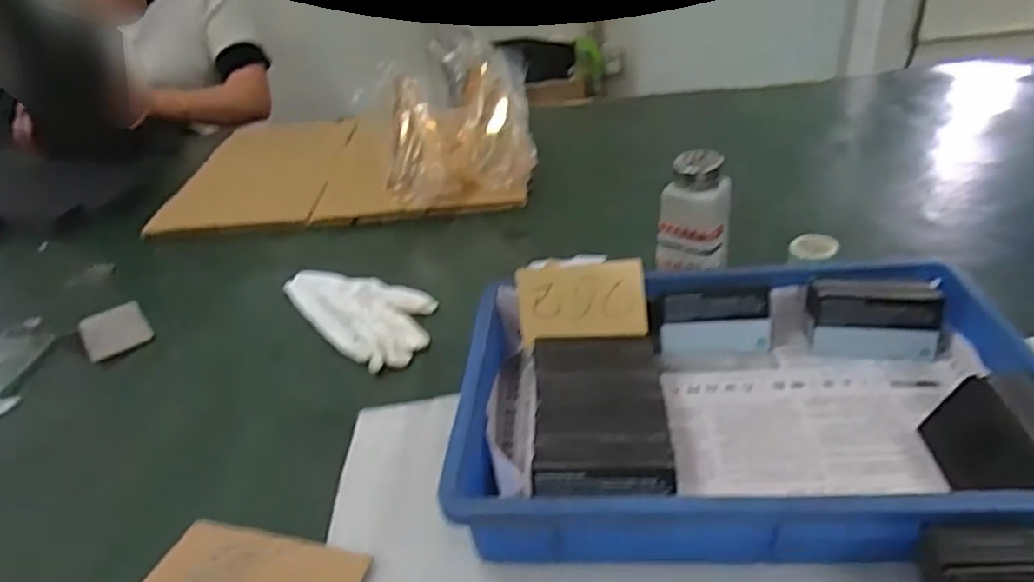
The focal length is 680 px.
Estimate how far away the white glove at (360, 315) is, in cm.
66.2
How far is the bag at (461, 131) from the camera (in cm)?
87.7
